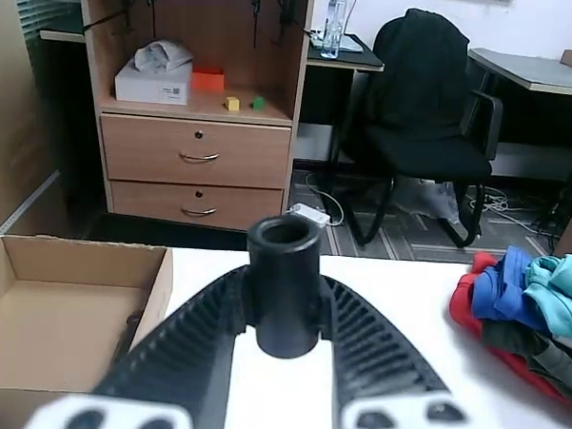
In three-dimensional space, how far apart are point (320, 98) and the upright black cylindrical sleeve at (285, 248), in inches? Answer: roughly 81.8 in
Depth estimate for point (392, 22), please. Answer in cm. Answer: roughly 189.7 cm
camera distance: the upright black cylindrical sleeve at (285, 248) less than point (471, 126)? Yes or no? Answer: yes
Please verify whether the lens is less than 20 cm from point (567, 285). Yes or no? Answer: no
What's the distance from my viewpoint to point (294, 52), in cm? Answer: roughly 121.5 cm
